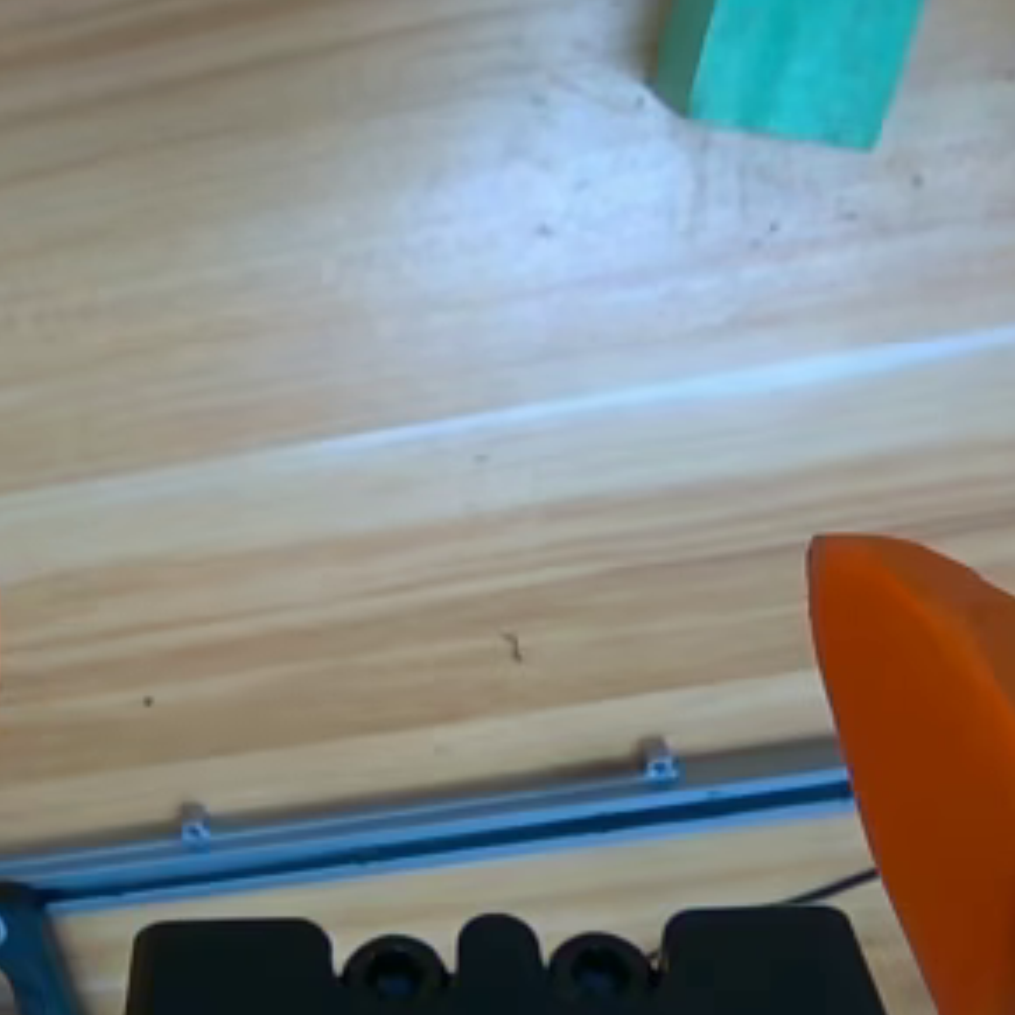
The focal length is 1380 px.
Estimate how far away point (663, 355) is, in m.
0.344
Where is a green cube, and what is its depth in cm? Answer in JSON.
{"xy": [799, 26], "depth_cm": 27.2}
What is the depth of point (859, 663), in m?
0.127
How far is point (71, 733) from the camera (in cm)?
40.0
